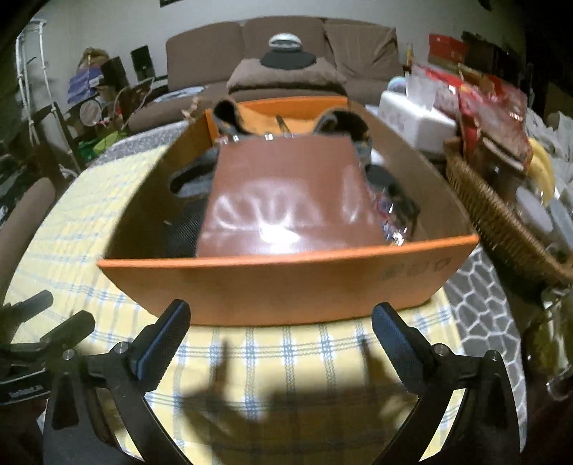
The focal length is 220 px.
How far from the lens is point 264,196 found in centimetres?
14.0

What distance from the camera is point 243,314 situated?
138 millimetres

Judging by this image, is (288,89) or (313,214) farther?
(288,89)

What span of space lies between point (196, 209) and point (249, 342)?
0.365 feet

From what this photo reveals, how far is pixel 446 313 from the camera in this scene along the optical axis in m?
0.15

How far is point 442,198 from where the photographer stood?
0.14 meters

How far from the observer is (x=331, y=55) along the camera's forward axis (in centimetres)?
112.0

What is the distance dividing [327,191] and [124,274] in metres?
0.14

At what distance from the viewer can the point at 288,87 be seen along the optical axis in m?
0.85

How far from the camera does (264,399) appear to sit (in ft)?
0.41

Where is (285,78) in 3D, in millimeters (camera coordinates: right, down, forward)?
(20, -724, 813)

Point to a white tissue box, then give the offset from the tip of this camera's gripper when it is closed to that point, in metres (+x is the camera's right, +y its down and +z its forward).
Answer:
(415, 121), offset (0.235, -0.241, 0.166)

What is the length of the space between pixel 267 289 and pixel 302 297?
0.02 metres

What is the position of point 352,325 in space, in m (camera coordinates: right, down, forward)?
(0.056, 0.070, 0.160)

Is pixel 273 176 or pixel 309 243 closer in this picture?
pixel 309 243

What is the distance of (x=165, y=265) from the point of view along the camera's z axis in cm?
9.6

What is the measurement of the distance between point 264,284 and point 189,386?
0.11m

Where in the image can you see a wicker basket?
(494, 211)

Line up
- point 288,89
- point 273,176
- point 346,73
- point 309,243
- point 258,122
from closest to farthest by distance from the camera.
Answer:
point 309,243, point 273,176, point 258,122, point 288,89, point 346,73
